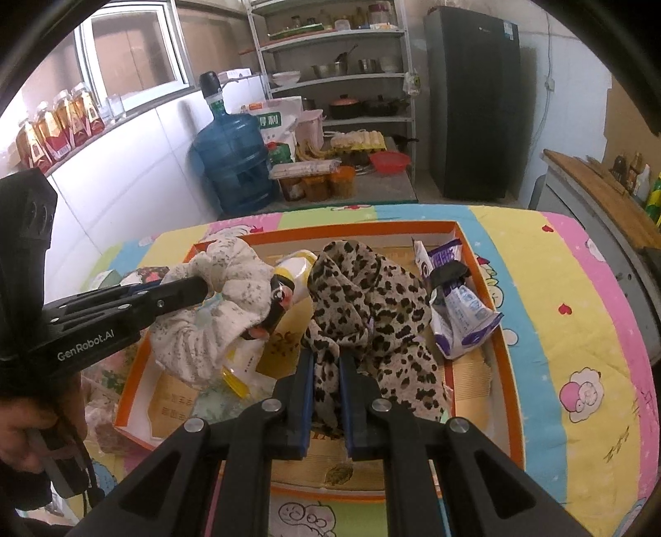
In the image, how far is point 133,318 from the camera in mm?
98

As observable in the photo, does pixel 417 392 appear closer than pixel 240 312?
Yes

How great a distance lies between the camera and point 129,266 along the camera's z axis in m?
0.350

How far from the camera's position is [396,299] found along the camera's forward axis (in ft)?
0.405

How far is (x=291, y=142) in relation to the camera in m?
1.105

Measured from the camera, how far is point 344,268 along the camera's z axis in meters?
0.124

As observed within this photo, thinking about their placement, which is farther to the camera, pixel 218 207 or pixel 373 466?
pixel 218 207

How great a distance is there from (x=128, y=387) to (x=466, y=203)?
2.070 meters

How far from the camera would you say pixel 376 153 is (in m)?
1.042

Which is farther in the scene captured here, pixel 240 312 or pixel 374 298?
pixel 240 312

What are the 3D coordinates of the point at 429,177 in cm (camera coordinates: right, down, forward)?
(88.7, -96.7, 191.9)

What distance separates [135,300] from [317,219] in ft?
0.817

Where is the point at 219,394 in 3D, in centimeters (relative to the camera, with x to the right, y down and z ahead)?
(-7.4, 7.3, 15.3)

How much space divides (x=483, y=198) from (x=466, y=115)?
0.697 m

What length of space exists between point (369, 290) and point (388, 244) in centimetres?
14.2

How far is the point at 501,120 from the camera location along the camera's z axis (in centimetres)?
113.1

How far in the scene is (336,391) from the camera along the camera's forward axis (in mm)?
108

